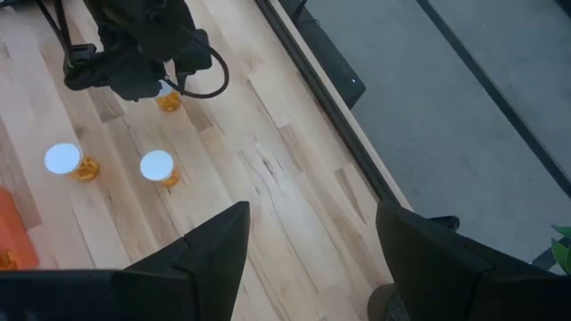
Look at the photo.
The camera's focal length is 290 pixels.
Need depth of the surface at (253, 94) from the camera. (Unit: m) 0.536 m.
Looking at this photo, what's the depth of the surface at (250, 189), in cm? 48.6 cm.
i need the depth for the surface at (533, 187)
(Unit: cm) 153.9 cm.
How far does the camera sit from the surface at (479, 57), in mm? 1749 mm.
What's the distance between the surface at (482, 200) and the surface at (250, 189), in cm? 146.7 cm.
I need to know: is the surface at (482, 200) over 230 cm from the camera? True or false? False.
